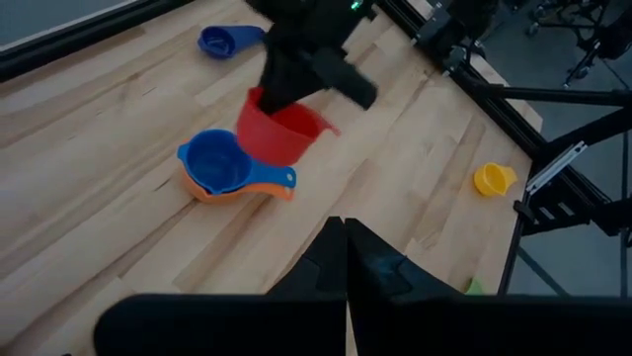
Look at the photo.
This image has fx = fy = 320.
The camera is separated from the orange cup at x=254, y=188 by 0.387 metres.
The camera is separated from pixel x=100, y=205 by 0.357 metres.
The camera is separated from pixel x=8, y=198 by 0.325 metres.
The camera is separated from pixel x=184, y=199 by 0.398 metres.
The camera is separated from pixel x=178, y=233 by 0.381 metres.
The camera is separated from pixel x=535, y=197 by 0.833 metres.
